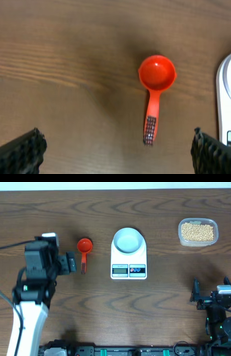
Input: Operator check: the red scoop @ <153, 103> left or right of TCP?
Output: right
Input: how much further forward from the fingertips to the red scoop @ <153, 103>
I need it in millimetres. Number only.
Output: 168
